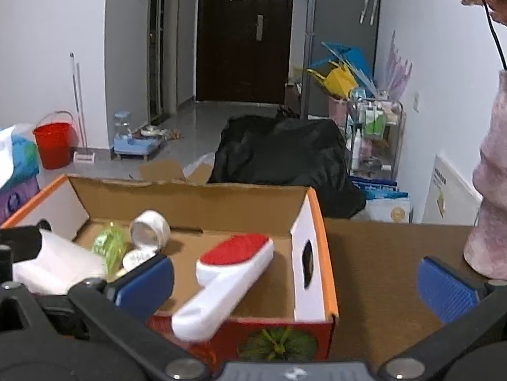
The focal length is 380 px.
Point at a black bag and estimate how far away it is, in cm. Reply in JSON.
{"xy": [260, 150], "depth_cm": 148.4}
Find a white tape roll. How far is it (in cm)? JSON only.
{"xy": [148, 230], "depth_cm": 41.2}
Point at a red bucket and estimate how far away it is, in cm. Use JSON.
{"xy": [53, 139], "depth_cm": 235.9}
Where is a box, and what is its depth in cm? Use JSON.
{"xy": [199, 210], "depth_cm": 45.8}
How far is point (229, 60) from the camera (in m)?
4.55
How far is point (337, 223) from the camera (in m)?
0.52
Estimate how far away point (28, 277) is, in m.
0.25
